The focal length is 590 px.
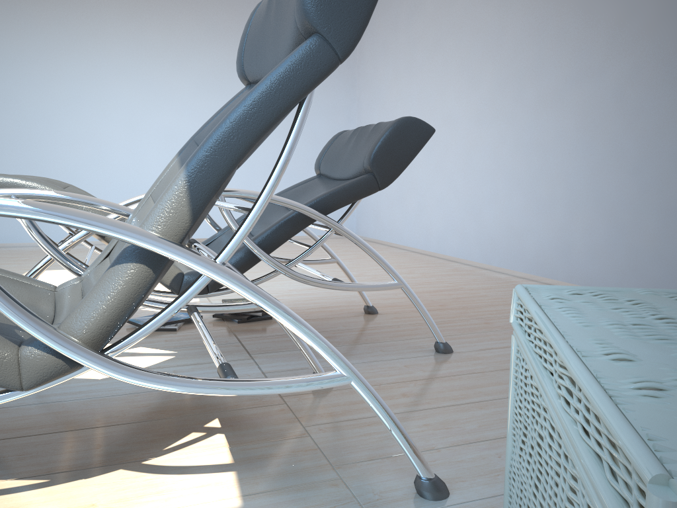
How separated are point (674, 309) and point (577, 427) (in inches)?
15.2

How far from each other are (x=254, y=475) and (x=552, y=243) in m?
3.19

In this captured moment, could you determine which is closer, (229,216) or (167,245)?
(167,245)

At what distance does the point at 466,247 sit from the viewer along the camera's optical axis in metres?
5.05

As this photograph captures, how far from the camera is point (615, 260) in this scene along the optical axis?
139 inches

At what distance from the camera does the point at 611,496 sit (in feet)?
1.53

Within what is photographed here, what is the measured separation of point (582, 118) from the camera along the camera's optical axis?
374cm

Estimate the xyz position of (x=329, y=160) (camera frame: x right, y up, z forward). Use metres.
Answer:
(-0.04, 0.44, 2.76)

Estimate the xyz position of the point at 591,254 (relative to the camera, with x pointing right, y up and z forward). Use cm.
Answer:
(160, -1, 370)

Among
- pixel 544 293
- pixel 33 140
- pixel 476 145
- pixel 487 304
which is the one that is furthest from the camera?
pixel 33 140

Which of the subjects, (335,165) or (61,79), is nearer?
(335,165)

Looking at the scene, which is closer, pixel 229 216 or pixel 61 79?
pixel 229 216

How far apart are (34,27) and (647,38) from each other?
5657mm

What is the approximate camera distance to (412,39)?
5836 millimetres

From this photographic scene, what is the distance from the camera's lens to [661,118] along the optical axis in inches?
126

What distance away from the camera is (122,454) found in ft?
4.90

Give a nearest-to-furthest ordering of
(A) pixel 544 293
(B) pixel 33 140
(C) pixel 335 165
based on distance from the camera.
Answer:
(A) pixel 544 293 → (C) pixel 335 165 → (B) pixel 33 140

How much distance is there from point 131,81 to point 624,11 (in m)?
4.93

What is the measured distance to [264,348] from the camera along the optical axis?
245 cm

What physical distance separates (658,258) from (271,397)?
2.43 meters

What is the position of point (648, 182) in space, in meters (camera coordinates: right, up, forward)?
(1.74, 0.40, 3.28)

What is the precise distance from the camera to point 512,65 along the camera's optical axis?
14.4ft

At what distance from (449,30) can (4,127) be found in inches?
178
